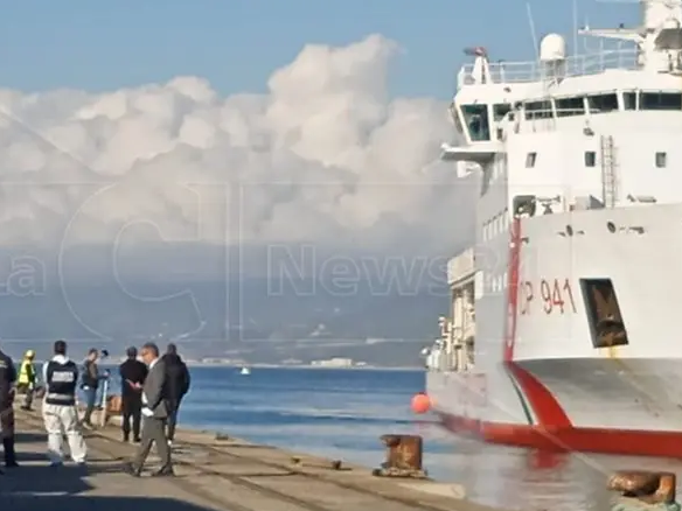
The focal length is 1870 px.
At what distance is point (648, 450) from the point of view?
38231 mm

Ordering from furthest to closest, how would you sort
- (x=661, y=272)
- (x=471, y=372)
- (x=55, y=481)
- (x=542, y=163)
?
1. (x=471, y=372)
2. (x=542, y=163)
3. (x=661, y=272)
4. (x=55, y=481)

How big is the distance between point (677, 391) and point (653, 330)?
4.80 ft

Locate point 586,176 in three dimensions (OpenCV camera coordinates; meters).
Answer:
(5.48, -1.76, 41.97)

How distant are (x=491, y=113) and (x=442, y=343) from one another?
16.6m

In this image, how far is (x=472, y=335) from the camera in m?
53.2

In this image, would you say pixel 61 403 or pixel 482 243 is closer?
pixel 61 403

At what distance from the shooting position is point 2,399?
22.1 metres

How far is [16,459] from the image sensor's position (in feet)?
79.0

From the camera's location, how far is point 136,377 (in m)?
28.5

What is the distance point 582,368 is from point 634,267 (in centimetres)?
268

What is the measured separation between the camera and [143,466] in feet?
73.0

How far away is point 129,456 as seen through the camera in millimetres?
26168

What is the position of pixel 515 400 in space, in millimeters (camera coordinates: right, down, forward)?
(4055, 3382, 43612)

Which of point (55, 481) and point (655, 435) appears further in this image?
point (655, 435)

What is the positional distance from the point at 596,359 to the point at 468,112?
13.0 m

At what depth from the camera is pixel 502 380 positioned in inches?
1762

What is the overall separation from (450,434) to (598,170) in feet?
52.3

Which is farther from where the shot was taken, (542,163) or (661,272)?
(542,163)

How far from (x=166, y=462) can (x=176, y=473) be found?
97 cm

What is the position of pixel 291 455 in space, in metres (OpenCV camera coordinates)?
(-0.79, 3.18, 29.64)

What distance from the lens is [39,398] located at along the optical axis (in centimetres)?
5319

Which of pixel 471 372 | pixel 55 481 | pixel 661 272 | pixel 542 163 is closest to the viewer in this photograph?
pixel 55 481
